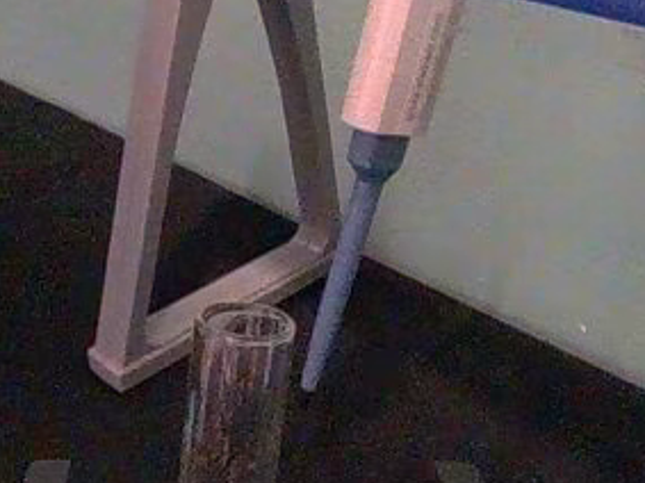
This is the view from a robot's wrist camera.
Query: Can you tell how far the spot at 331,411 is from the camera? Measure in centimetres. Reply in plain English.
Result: From the lens, the spot at 331,411 is about 41.1 cm away.
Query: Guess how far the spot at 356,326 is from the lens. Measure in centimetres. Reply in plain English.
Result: In this image, the depth of the spot at 356,326 is roughly 46.7 cm.
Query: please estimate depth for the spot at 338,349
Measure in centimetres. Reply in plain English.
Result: The depth of the spot at 338,349 is 44.9 cm.
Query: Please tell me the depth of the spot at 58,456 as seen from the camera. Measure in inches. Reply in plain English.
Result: Along the camera's viewing axis, the spot at 58,456 is 14.7 in out.
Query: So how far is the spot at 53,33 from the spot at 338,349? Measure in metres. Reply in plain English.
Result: distance from the spot at 53,33 to the spot at 338,349 is roughly 0.370 m
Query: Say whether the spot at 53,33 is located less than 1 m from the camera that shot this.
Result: yes
